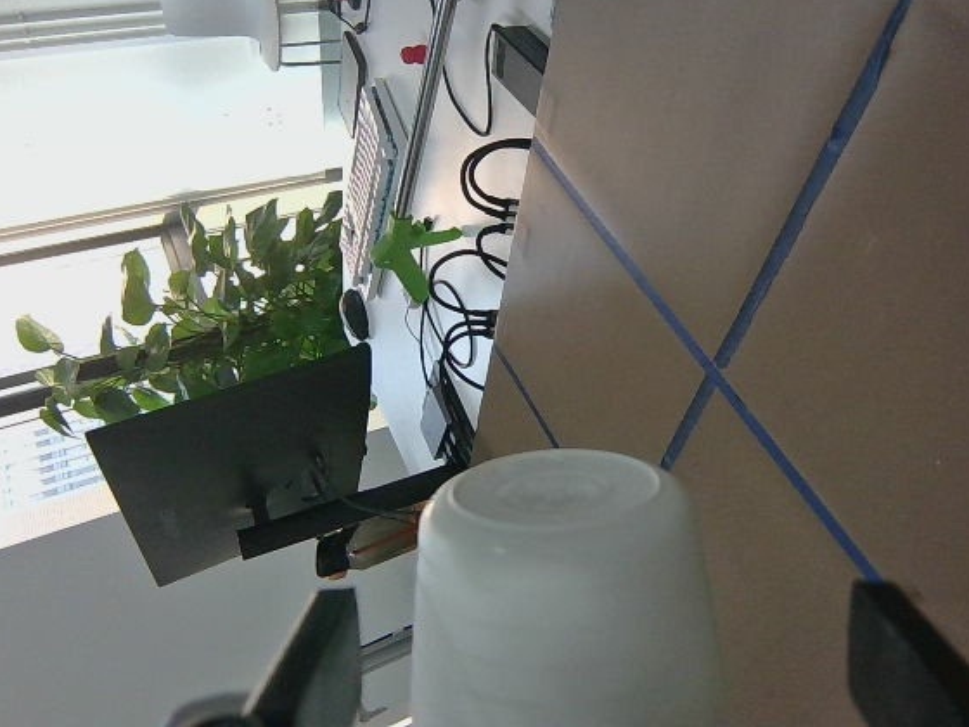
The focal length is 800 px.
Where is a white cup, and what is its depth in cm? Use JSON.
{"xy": [564, 613], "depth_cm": 14.5}
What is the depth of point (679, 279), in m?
0.493
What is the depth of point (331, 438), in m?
1.071
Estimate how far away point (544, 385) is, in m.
0.705
